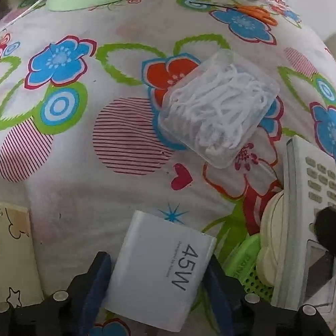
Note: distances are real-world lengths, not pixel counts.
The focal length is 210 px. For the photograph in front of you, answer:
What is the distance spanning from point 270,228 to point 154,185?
0.079 m

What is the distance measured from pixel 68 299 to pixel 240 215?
11.2 cm

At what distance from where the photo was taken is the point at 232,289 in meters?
0.077

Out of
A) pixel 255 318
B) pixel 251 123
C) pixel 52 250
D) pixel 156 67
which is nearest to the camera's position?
pixel 255 318

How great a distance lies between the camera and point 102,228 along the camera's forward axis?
11.9 centimetres

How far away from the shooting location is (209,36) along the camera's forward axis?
184 millimetres

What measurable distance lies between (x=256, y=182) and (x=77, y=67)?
17.7 centimetres

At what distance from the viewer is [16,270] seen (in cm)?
8.0

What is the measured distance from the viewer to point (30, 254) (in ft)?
0.332

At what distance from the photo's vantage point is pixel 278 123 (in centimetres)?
15.4

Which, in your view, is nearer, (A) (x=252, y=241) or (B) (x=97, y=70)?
(A) (x=252, y=241)

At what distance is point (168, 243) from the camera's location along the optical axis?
0.097 metres

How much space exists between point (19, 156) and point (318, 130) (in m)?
0.262

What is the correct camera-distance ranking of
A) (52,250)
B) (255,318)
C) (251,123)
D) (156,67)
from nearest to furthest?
(255,318)
(52,250)
(251,123)
(156,67)

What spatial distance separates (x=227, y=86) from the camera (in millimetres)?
138

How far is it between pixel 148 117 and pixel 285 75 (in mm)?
156

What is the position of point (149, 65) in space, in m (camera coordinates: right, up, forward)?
(-0.015, 0.090, 0.163)

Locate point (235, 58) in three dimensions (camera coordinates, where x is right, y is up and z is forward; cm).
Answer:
(6.7, 11.0, 17.5)

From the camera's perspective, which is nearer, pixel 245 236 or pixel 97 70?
pixel 245 236

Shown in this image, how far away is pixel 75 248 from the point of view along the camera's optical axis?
0.113 metres

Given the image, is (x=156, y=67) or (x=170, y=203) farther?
(x=156, y=67)

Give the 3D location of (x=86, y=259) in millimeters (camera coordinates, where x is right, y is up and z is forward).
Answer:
(-51, -56, 112)

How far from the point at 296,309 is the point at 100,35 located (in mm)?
273
